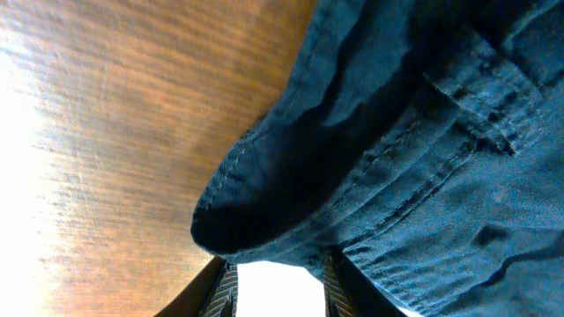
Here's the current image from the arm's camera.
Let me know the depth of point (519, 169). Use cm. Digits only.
9.5

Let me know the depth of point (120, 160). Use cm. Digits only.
7.1

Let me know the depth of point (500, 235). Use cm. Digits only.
11.9

